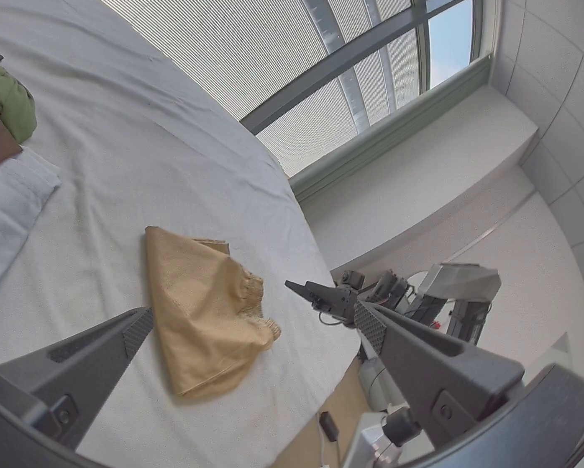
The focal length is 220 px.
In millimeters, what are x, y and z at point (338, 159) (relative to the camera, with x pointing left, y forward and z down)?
(-440, 1914, -660)

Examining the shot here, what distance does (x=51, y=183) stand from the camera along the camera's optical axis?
0.161 m

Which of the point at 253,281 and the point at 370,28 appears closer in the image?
the point at 253,281

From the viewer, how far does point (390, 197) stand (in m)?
2.045

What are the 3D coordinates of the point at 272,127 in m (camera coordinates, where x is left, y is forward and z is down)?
(0.125, 1.483, -0.779)

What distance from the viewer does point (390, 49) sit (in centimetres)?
123.5

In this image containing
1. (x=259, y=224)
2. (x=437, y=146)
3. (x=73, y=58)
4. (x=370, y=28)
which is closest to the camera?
(x=73, y=58)

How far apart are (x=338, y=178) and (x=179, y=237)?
2.014 metres

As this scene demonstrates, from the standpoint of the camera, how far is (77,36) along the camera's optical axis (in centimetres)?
22.6

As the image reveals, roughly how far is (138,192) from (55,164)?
0.151 metres

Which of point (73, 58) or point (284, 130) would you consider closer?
point (73, 58)

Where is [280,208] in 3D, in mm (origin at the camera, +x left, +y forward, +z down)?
(55, 1041, -122)

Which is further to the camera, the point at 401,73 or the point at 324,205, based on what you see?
the point at 324,205

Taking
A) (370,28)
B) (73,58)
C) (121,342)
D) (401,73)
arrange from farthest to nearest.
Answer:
(401,73) > (370,28) > (73,58) > (121,342)

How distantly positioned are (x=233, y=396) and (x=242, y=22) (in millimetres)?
1503

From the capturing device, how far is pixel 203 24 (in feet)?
2.428

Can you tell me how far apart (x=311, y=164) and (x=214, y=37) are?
1341 mm

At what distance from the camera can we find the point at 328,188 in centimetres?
223.1

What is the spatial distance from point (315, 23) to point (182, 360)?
1648 millimetres

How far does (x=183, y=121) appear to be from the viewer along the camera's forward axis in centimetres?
57.0

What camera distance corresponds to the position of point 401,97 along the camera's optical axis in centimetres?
171.5

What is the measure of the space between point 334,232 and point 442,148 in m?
1.404

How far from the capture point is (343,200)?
2214 mm
